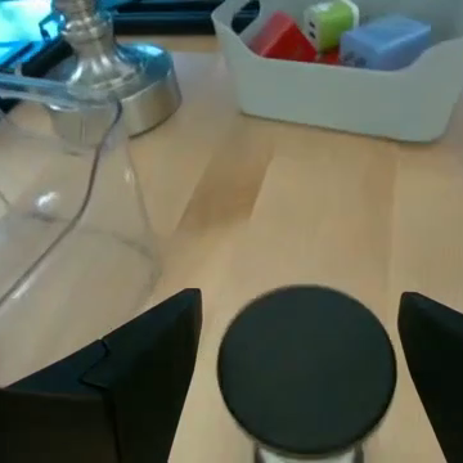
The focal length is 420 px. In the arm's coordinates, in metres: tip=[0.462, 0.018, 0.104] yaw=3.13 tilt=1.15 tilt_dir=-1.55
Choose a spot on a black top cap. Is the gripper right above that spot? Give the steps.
Black top cap: at (308, 367)
Where the gripper would land: (298, 326)
Gap right in the picture ~ 0.002 m
Gap up in the picture ~ -0.012 m
Picture right, in the arm's axes = (cos(yaw), sin(yaw)) = (cos(3.13), sin(3.13)) = (-1.000, 0.012)
Picture up, in the arm's axes = (-sin(yaw), cos(yaw)) = (-0.012, -1.000)
Move = gap right * picture right + gap up * picture up = 0.002 * (-1.000, 0.012) + (-0.012) * (-0.012, -1.000) = (-0.002, 0.012) m
Target = tip + move = (0.462, 0.018) + (-0.002, 0.012) = (0.460, 0.030) m
Distance to move = sqrt((-0.002)**2 + 0.012**2) = 0.012 m
Lined up (within 0.02 m)? 0.012 < 0.02, so yes
